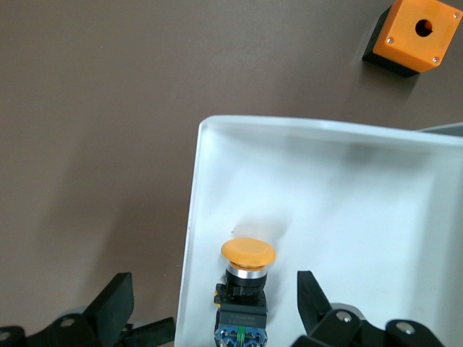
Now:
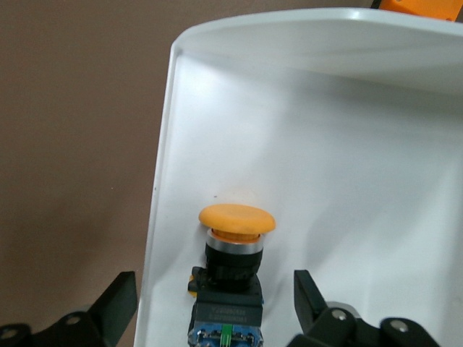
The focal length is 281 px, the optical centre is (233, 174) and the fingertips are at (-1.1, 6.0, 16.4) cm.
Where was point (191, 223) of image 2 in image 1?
[215, 251]
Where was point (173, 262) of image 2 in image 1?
[202, 280]
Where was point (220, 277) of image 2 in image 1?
[236, 294]
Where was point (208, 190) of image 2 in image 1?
[227, 227]
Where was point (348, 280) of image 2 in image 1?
[335, 294]
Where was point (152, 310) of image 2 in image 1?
[187, 314]
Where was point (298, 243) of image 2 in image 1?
[295, 266]
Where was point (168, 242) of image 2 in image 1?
[199, 265]
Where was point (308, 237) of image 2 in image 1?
[304, 261]
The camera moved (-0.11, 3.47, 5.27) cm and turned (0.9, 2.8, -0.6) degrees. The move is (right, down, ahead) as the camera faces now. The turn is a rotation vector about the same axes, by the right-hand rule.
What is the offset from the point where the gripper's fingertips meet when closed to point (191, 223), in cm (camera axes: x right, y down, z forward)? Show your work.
In image 1: (215, 251)
Lens distortion: small
Without the rotation = (215, 251) rotated by (-0.9, -2.8, 0.6) degrees = (200, 256)
Disparity in y = 256 - 223 = 33 px
Pixels from centre = 256 - 174 = 82 px
Depth = (focal length * move down - pixels from centre * move ahead) / disparity = (281 * 3.47 - 82 * 5.27) / 33 = (975.07 - 432.14) / 33 = 542.93 / 33 = 16.5 cm
Right of the camera = (x - centre x) * depth / focal length = (191 - 233) * 16.5 / 281 = -2.5 cm
Down from the camera = (y - centre y) * depth / focal length = (223 - 174) * 16.5 / 281 = 2.9 cm
From the fingertips = (right, down, depth) - fingertips = (-2.5, 2.9, 16.5) - (-1.1, 6.0, 16.4) = (-1.4, -3.1, 0.1) cm
Between the fingers? no
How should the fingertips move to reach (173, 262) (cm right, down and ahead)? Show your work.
In image 1: (202, 280)
Lens distortion: small
Without the rotation = (202, 280) rotated by (-0.9, -2.8, 0.6) degrees = (187, 285)
Disparity in y = 285 - 262 = 23 px
Pixels from centre = 285 - 174 = 111 px
Depth = (focal length * move down - pixels from centre * move ahead) / disparity = (281 * 3.47 - 111 * 5.27) / 23 = (975.07 - 584.97) / 23 = 390.1 / 23 = 17.0 cm
Right of the camera = (x - centre x) * depth / focal length = (173 - 233) * 17.0 / 281 = -3.6 cm
Down from the camera = (y - centre y) * depth / focal length = (262 - 174) * 17.0 / 281 = 5.3 cm
From the fingertips = (right, down, depth) - fingertips = (-3.6, 5.3, 17.0) - (-1.1, 6.0, 16.4) = (-2.5, -0.7, 0.6) cm
Between the fingers? maybe
